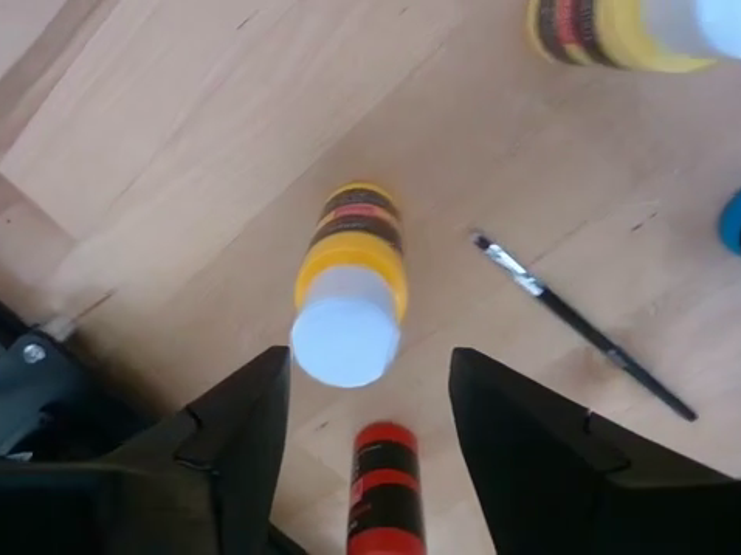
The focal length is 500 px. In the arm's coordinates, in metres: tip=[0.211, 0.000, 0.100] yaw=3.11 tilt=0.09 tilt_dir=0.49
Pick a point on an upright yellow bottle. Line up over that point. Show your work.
Upright yellow bottle: at (351, 268)
Going straight down, the gripper lands at: (368, 333)
Gap right in the image: about -0.005 m
Gap up in the image: about 0.011 m
Image right, in the arm's axes = (cos(yaw), sin(yaw)) = (cos(3.11), sin(3.11)) = (-1.000, 0.032)
Image up, in the arm's axes = (-sin(yaw), cos(yaw)) = (-0.032, -1.000)
Move = gap right * image right + gap up * image up = -0.005 * (-1.000, 0.032) + 0.011 * (-0.032, -1.000) = (0.005, -0.011) m
Goal = tip + move = (0.211, 0.000) + (0.005, -0.011) = (0.216, -0.011) m
Length of the move = sqrt(0.005^2 + (-0.011)^2) = 0.012 m
Lined up before moving (within 0.02 m)? 0.012 < 0.02, so yes
